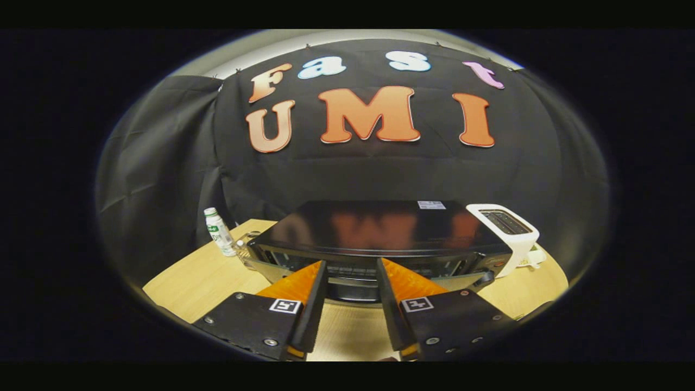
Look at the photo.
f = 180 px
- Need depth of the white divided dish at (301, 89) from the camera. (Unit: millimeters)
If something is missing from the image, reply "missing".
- missing
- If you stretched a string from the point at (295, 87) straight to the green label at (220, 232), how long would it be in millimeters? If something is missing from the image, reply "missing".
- About 768 mm, straight-line.
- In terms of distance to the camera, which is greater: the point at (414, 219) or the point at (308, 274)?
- The point at (414, 219) is farther.
